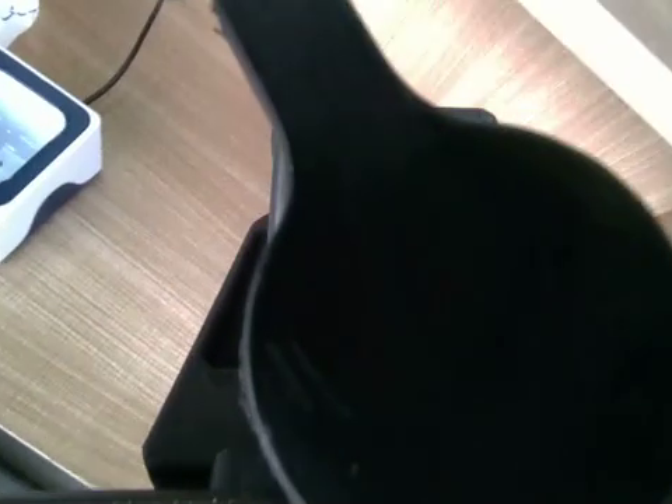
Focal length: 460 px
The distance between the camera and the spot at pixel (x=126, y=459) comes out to 28.2 cm.
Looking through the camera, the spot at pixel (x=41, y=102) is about 28.7 cm away.
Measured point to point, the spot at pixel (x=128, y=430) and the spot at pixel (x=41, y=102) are 21.9 cm apart.
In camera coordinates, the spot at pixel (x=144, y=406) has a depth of 29.9 cm.
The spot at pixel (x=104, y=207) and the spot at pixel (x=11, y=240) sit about 6.5 cm from each other.
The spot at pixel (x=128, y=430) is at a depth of 28.8 cm.
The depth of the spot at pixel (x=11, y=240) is 28.1 cm.
